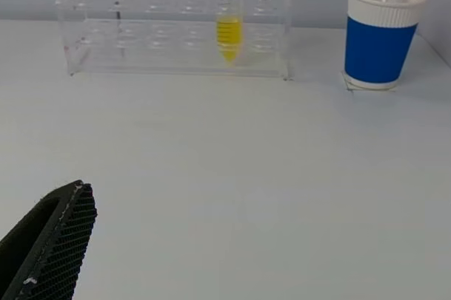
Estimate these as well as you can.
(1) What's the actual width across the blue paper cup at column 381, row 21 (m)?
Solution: ~0.063 metres
